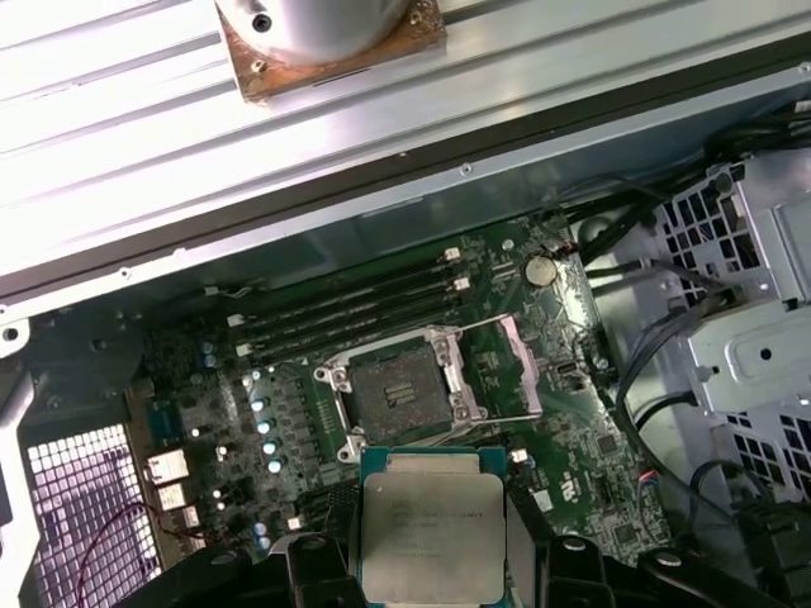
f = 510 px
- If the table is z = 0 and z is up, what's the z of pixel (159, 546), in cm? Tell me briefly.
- Its height is 4.4 cm.
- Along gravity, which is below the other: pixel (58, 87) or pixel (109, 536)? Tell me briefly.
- Pixel (58, 87) is lower.
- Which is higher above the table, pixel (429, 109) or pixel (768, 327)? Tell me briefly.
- It's pixel (768, 327).
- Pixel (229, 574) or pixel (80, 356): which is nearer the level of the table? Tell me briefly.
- Pixel (80, 356) is lower.
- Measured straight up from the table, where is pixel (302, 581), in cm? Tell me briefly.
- Its height is 25.5 cm.
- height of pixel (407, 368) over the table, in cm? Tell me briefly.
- It's 1.5 cm up.
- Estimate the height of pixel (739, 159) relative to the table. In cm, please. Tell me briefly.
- Its height is 9.0 cm.
